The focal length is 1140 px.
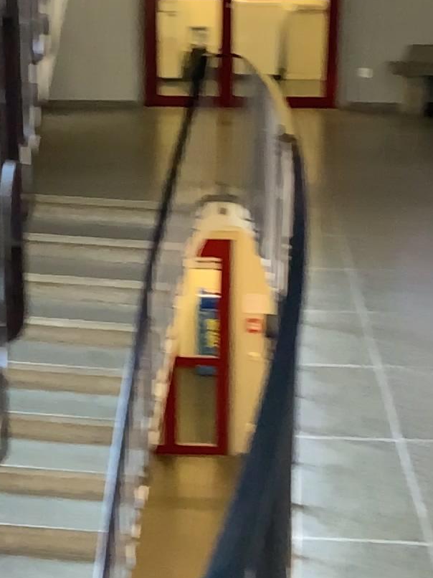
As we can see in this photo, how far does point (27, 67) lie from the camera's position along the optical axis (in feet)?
9.27

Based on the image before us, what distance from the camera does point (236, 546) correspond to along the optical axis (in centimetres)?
180

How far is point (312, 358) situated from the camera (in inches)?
179

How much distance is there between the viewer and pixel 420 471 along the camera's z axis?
142 inches

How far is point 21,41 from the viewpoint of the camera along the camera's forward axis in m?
2.81
